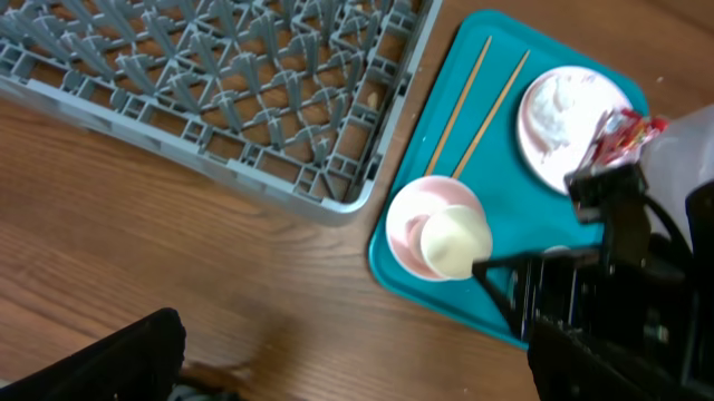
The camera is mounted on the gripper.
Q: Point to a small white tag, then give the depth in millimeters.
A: I can't tell, because I don't see any small white tag.
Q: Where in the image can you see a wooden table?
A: x=169, y=256
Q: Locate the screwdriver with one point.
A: I don't see the screwdriver anywhere in the frame.
